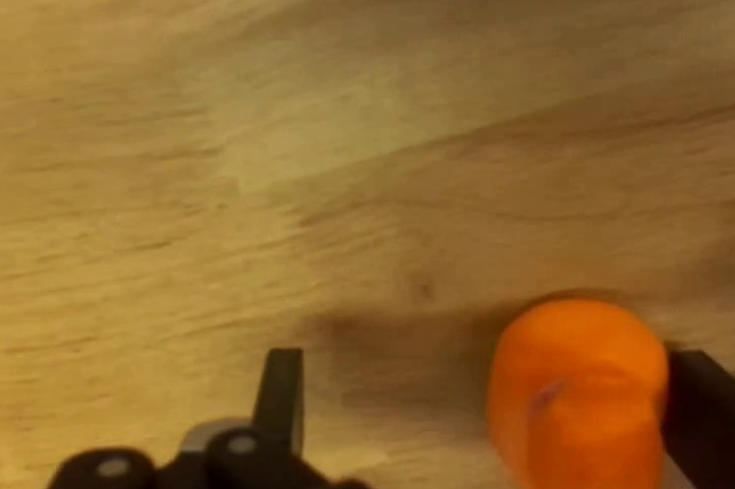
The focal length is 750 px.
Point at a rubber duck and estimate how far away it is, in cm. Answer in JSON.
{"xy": [584, 421], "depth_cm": 14.1}
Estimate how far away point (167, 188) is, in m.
0.171
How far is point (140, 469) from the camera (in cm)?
10.9
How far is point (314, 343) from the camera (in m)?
0.179
